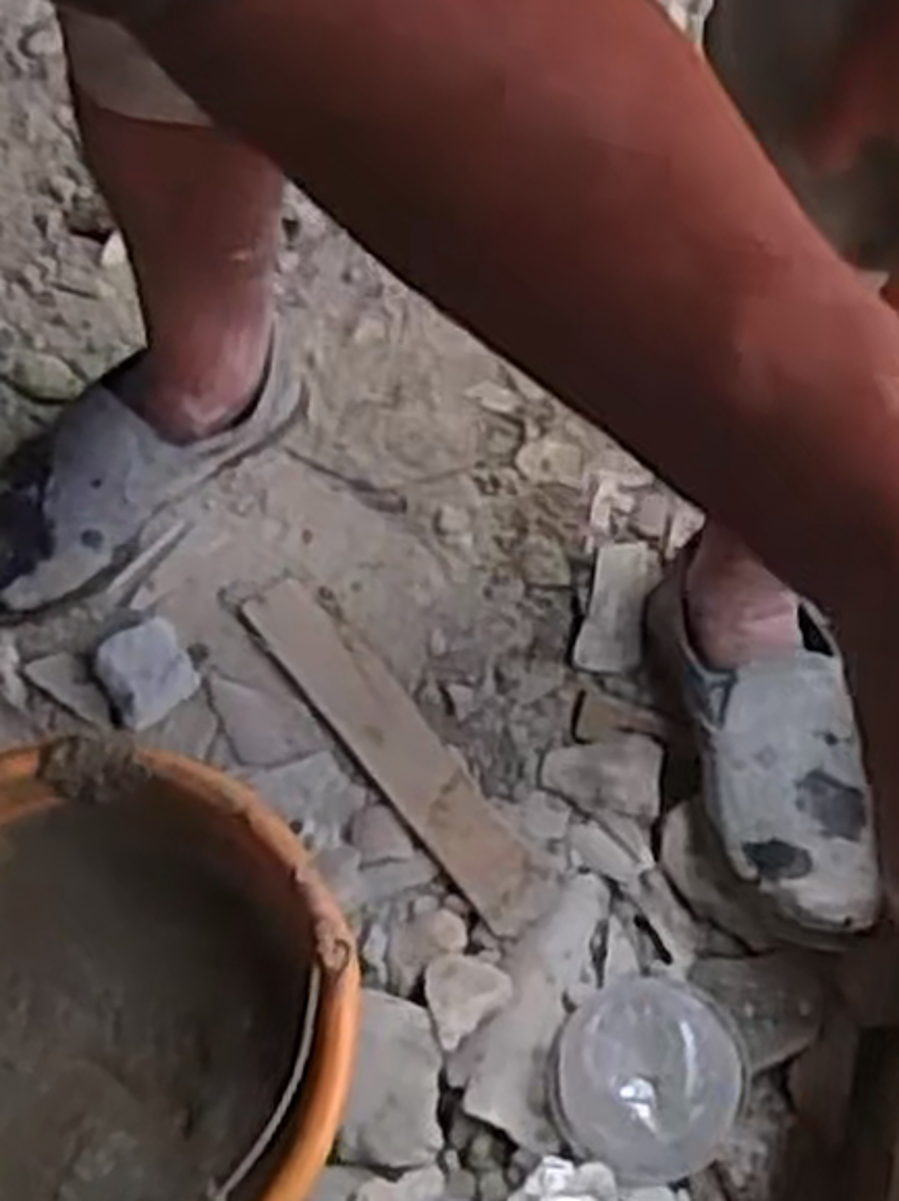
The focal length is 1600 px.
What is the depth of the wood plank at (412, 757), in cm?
95.5
